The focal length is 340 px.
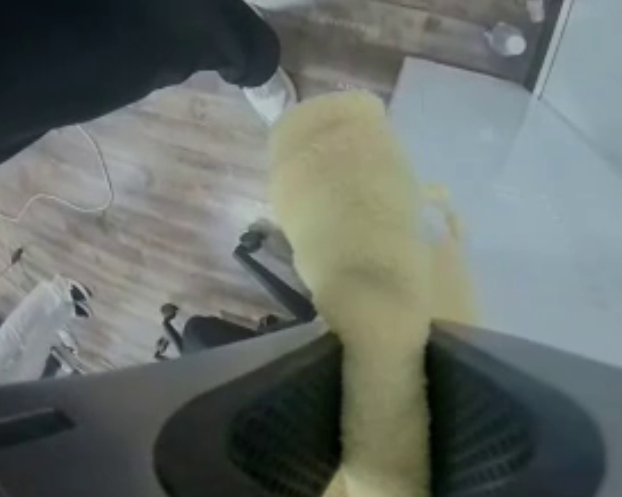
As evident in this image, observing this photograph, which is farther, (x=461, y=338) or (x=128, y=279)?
(x=128, y=279)

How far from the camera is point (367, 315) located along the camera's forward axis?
10.7cm

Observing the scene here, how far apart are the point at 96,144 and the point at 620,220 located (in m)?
1.366

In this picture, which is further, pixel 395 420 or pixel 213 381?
pixel 395 420

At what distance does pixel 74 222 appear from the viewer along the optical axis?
142.0 cm

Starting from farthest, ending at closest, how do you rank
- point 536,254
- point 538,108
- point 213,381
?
1. point 538,108
2. point 536,254
3. point 213,381

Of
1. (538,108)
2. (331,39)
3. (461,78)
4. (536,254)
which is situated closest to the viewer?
(536,254)

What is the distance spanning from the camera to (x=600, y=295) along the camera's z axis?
151 mm

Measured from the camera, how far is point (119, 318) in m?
1.806

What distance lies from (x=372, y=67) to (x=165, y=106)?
60.2cm

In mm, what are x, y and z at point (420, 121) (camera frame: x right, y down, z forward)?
(110, -127, 320)

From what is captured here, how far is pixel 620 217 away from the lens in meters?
0.213

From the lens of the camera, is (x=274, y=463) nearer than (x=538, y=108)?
Yes

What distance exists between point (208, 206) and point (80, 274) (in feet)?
3.503

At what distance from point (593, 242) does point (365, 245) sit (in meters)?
0.189

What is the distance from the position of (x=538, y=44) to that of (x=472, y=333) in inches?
28.95

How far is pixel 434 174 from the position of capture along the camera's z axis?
0.238m

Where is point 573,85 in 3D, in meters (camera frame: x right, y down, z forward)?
(0.431, -0.254, 0.415)

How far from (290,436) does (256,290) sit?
3.969 ft

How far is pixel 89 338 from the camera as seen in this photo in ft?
7.166

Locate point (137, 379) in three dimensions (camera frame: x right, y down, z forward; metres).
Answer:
(-0.040, 0.031, 0.080)

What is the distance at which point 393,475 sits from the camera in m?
0.109

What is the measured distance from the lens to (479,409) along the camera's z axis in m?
0.082
